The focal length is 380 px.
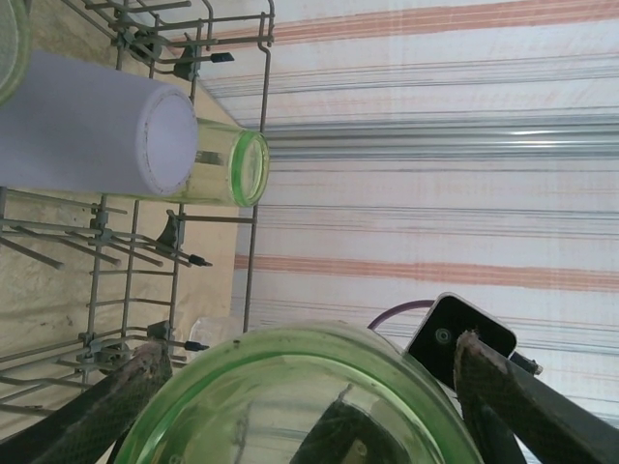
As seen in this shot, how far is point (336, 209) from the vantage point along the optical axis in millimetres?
746

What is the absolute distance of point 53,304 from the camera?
332 mm

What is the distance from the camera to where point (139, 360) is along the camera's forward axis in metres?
0.088

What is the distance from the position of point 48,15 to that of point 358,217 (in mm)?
549

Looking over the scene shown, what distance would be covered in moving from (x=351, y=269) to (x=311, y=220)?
0.123 meters

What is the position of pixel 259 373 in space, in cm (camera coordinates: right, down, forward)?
(-1.1, 3.5, 9.0)

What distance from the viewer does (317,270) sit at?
0.737m

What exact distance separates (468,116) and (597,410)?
52.8 centimetres

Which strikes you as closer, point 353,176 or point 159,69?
point 159,69

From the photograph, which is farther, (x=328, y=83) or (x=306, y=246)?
(x=306, y=246)

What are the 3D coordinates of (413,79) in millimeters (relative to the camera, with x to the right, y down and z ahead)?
(160, -222, 557)

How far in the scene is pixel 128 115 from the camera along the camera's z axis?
0.177 m

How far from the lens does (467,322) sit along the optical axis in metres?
0.190

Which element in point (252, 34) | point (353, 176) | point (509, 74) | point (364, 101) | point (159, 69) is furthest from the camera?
point (353, 176)

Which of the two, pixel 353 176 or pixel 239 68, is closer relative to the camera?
pixel 239 68

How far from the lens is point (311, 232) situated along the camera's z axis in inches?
29.52

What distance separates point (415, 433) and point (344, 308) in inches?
25.37

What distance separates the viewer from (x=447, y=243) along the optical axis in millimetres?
692

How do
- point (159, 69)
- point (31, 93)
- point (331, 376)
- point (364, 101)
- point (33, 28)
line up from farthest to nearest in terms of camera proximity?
point (364, 101)
point (159, 69)
point (33, 28)
point (31, 93)
point (331, 376)

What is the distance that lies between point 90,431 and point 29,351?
1.030ft

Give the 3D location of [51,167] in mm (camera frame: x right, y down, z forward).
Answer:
(-132, -32, 195)

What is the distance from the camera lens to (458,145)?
2.296 feet

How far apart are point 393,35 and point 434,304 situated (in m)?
0.389
